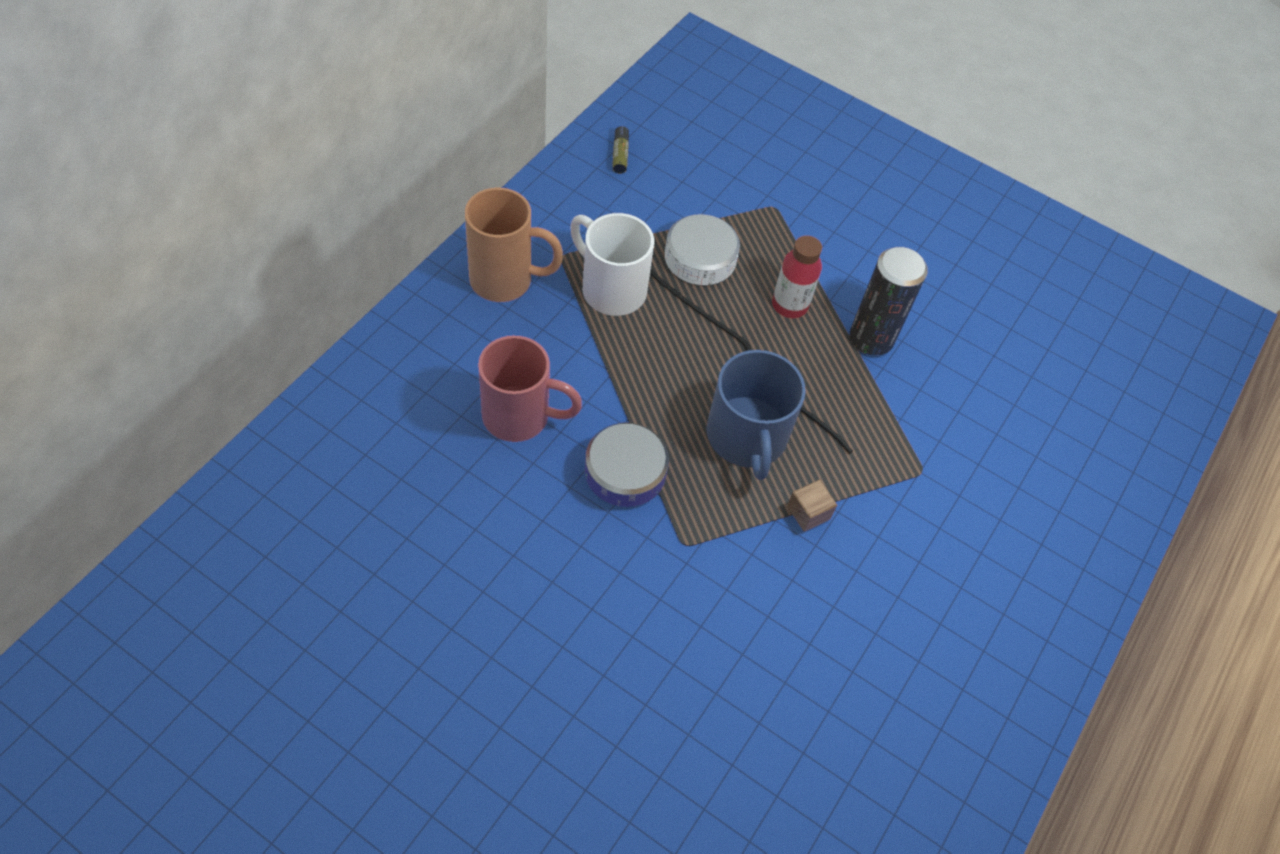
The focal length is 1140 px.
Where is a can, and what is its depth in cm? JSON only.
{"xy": [887, 300], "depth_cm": 120.7}
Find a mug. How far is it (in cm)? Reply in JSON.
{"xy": [757, 398], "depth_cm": 124.3}
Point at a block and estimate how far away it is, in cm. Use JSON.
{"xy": [811, 505], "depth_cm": 114.7}
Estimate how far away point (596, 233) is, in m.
1.265
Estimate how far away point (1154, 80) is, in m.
2.804
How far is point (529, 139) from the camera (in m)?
1.944
